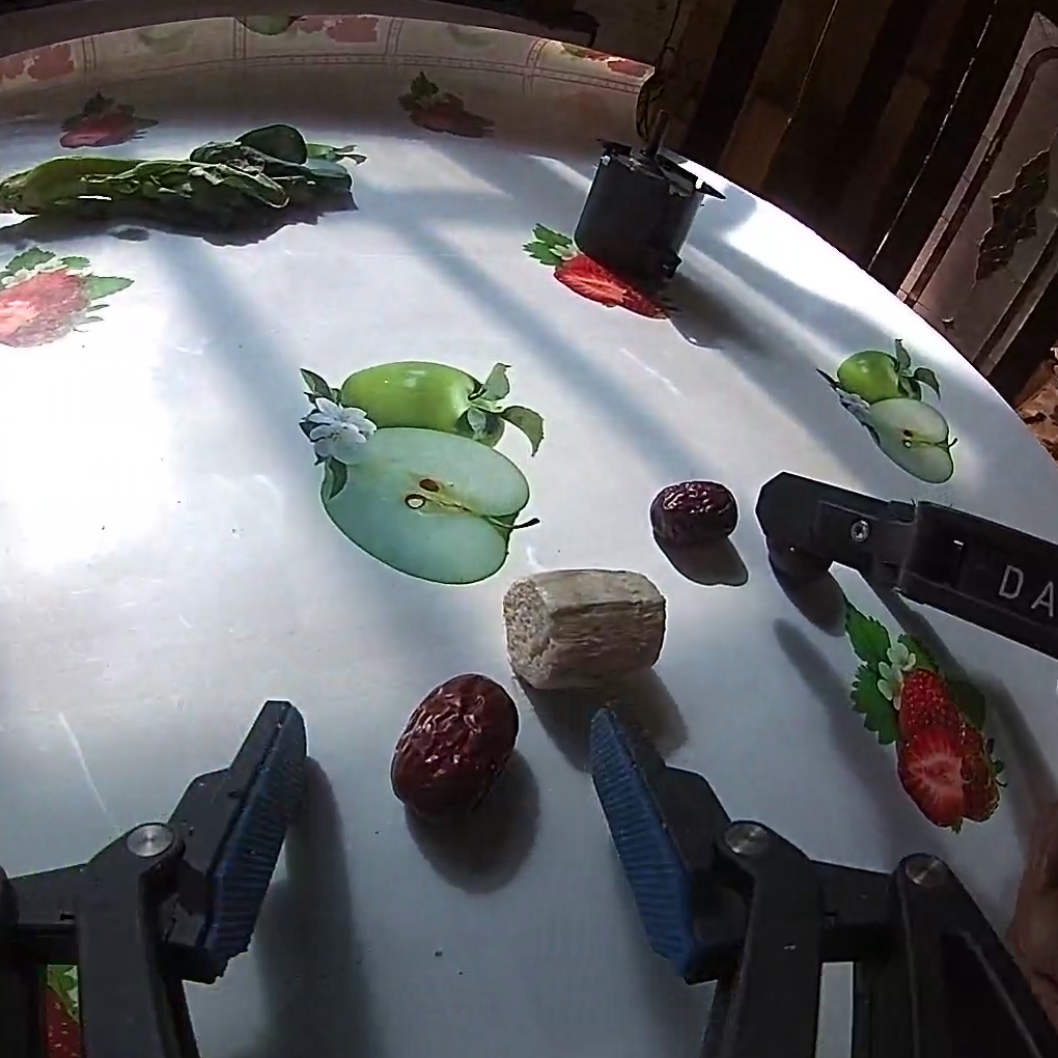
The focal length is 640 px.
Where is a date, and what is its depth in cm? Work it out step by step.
Location: (455, 742)
Endpoints: (411, 714), (497, 780)
Apparent span = √((497 − 411)² + (780 − 714)²) = 108 px
Actual span ≈ 2.1 cm
Depth = focal length × actual span / apparent span = 640 × 2.1 / 108 = 12.4 cm
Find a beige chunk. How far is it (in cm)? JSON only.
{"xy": [585, 625], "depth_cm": 13.1}
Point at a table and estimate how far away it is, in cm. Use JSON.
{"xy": [88, 522], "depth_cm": 14.6}
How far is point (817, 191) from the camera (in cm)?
100.7
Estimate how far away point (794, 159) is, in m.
0.934
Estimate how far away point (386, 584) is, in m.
0.154
